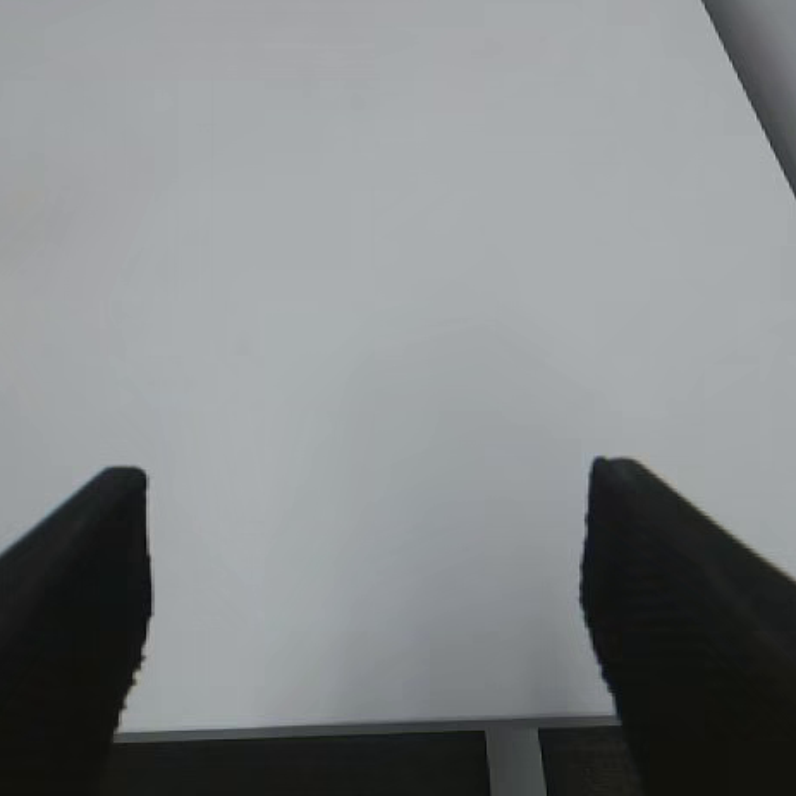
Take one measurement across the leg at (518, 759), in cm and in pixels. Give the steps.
True size ≈ 2.3 cm
Endpoints: (487, 762), (540, 758)
Size in the image = √((540 - 487)² + (762 - 758)²) = 53 px
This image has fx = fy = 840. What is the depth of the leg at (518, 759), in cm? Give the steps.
Distance = focal length · true size / size in the image = 840 · 2.3 / 53 = 36.5 cm
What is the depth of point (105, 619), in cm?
10.2
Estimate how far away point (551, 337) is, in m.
0.441
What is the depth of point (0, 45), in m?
0.591
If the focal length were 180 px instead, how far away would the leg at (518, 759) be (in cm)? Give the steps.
Distance = focal length · true size / size in the image = 180 · 2.3 / 53 = 7.8 cm
